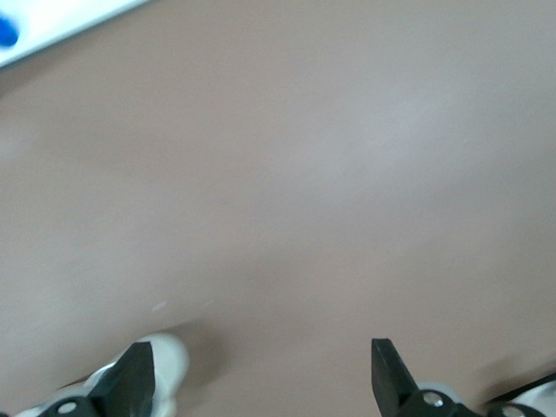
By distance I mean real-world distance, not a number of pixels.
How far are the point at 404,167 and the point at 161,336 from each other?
1.266 feet

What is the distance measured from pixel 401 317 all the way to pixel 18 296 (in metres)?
0.505

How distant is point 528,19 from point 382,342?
522mm

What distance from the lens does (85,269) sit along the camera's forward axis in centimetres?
48.9

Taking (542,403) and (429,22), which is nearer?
(542,403)

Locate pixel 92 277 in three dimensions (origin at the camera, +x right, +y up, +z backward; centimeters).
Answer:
(-24.4, -9.1, -48.9)

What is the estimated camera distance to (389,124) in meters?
0.473

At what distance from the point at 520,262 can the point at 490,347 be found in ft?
0.387

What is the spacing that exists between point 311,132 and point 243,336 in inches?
11.02

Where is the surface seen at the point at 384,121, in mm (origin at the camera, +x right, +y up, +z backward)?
(137, 112, -473)

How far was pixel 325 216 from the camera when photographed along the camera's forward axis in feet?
1.568

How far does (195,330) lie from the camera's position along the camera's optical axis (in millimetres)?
486

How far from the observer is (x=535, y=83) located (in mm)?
465

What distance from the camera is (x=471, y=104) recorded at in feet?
1.537

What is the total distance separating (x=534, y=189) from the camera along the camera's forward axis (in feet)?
1.532

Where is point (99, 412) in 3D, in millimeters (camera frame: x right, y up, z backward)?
(-53, -61, -111)

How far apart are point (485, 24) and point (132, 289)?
1.880ft

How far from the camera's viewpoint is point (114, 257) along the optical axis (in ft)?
1.601

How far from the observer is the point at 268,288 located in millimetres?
482
